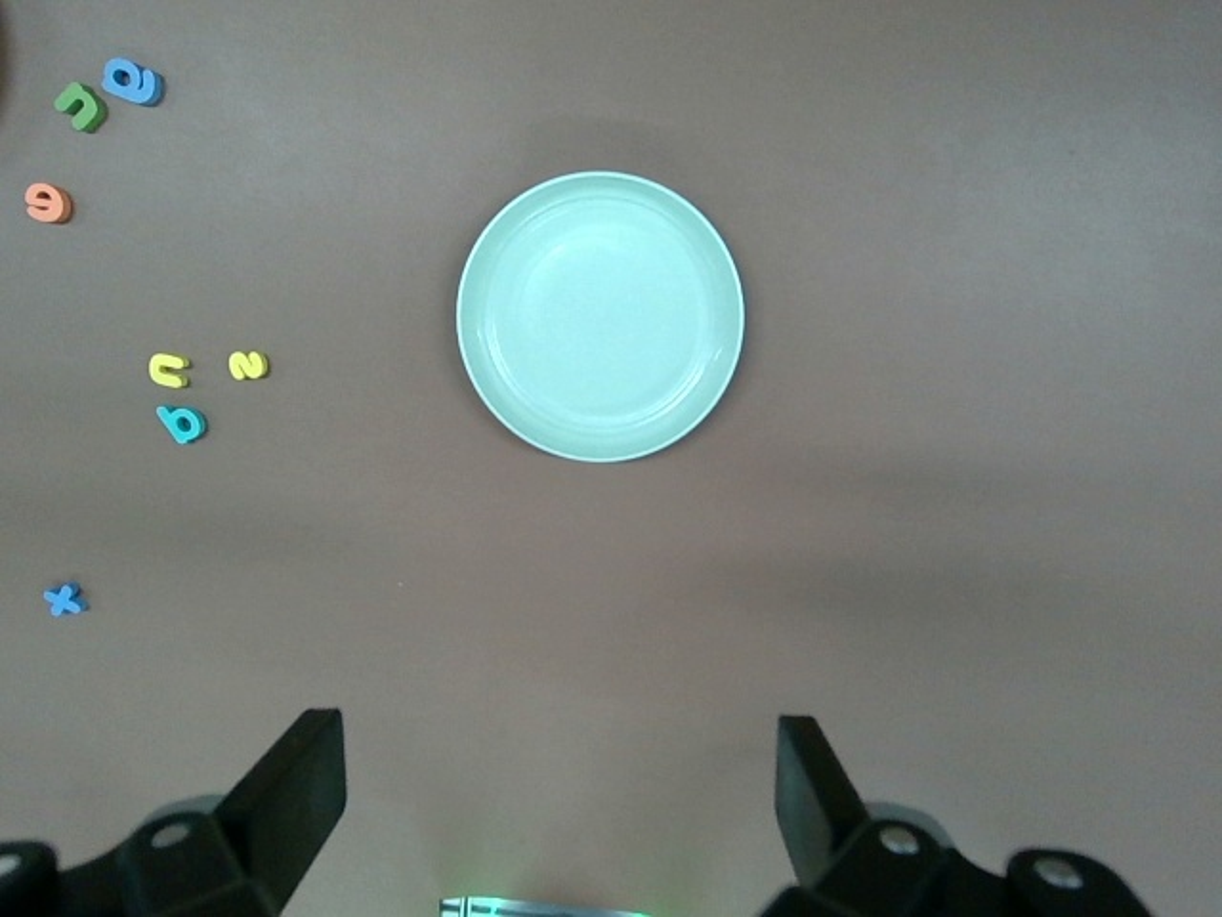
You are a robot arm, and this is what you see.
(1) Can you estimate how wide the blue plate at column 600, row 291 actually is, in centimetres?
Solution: 19.8
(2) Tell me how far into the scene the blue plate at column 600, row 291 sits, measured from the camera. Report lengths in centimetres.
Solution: 52.7
